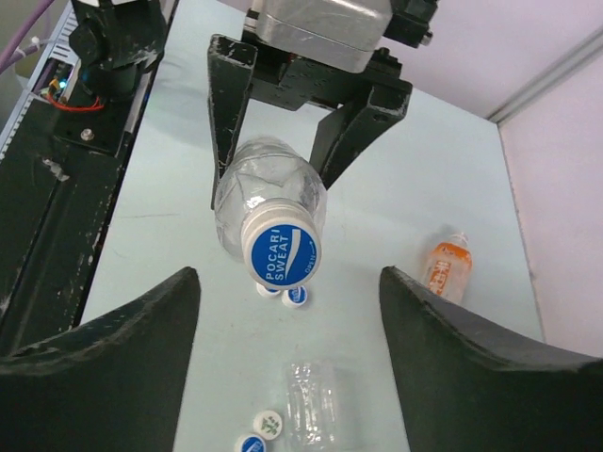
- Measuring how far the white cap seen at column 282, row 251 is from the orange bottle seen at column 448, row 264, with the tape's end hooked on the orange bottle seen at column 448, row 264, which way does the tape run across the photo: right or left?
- left
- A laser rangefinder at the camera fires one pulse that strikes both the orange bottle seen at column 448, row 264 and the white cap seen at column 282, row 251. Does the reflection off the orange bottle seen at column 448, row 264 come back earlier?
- no
